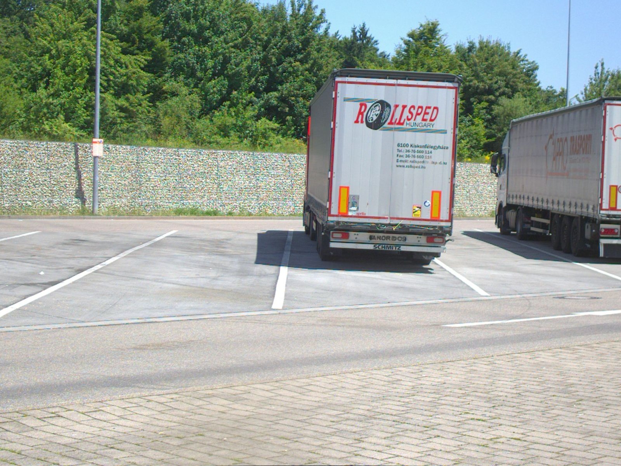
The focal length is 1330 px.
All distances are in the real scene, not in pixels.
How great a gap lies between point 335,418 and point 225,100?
48802 millimetres

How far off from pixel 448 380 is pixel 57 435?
146 inches

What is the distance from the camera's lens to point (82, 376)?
1113cm

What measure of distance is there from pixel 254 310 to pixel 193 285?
370 centimetres

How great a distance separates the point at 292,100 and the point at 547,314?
4141 centimetres

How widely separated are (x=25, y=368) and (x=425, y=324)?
627 cm

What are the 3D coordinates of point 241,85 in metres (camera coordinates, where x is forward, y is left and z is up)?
(57.54, 2.97, 6.33)

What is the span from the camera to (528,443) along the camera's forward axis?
314 inches

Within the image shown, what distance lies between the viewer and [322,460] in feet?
23.8

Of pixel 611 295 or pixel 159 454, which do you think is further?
pixel 611 295

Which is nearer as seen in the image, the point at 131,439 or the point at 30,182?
the point at 131,439

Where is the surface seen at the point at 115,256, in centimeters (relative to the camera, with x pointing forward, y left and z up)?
(2777, 406, -49)

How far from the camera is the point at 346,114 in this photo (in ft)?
94.6

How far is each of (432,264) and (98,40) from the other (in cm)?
2627

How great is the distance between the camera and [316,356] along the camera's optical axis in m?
12.9

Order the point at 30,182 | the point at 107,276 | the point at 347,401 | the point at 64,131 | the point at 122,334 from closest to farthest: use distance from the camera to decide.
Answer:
the point at 347,401
the point at 122,334
the point at 107,276
the point at 30,182
the point at 64,131

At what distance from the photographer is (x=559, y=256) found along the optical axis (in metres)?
33.6

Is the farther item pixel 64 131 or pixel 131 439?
pixel 64 131

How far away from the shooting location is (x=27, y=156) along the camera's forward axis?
46629mm

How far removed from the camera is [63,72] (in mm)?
52083

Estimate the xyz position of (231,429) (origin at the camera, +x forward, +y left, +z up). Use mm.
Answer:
(8068, 478, -1184)

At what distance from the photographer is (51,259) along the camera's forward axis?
85.9 feet

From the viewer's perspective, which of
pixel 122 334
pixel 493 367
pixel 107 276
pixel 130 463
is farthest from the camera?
pixel 107 276
